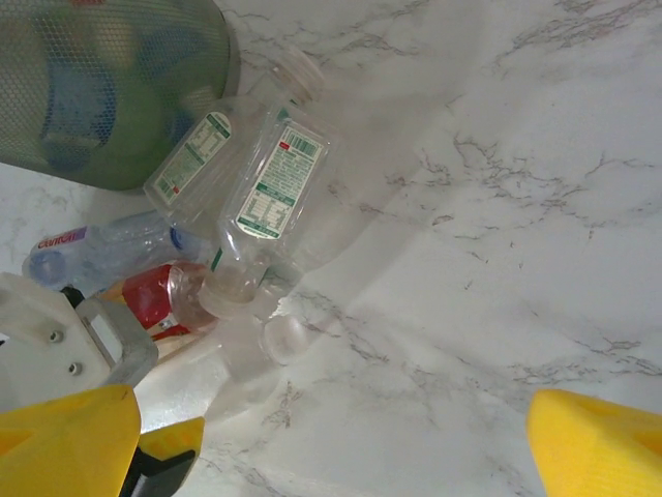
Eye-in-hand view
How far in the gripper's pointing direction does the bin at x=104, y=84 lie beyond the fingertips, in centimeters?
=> 21.6
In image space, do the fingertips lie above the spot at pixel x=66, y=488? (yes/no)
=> yes
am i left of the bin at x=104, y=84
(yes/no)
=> no
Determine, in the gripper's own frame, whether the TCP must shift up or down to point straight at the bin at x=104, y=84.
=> up
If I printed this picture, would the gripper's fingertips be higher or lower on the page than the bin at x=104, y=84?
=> lower
